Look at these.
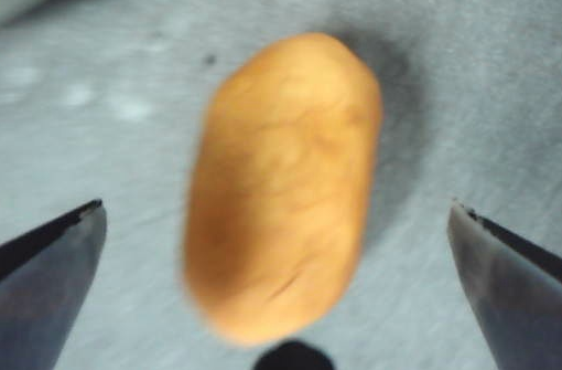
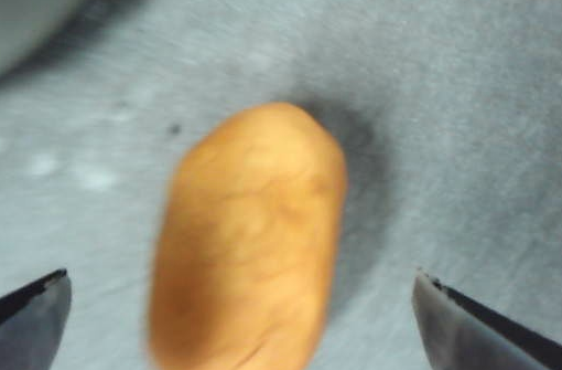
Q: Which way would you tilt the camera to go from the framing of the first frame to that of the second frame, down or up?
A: up
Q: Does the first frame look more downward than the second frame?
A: yes
